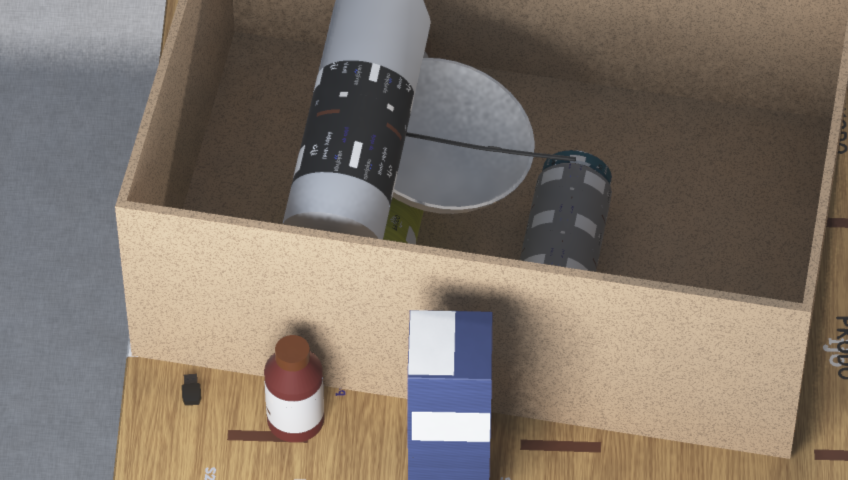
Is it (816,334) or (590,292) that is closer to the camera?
(590,292)

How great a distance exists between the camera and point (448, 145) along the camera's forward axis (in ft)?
10.858

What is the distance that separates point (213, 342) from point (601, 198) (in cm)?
38.2

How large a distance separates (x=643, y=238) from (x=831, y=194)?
0.186 m

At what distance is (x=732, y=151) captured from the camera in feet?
11.183

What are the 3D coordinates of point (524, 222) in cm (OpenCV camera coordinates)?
(9.3, -1.6, 335.7)

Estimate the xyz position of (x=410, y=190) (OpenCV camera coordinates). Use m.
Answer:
(-0.012, -0.045, 3.269)

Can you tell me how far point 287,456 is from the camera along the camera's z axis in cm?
320.2

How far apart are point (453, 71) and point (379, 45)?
15.3cm

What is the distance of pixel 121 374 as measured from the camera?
14.192 ft

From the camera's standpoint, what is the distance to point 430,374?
3011 millimetres

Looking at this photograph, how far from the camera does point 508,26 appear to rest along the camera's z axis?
134.49 inches

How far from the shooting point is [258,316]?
3183mm

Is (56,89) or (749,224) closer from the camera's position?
(749,224)

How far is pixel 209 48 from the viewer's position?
337.9cm

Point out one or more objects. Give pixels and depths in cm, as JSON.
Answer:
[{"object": "box", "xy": [449, 394], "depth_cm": 302.6}]

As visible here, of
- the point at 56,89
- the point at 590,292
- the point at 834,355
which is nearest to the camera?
the point at 590,292

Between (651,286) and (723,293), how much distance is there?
0.199 ft
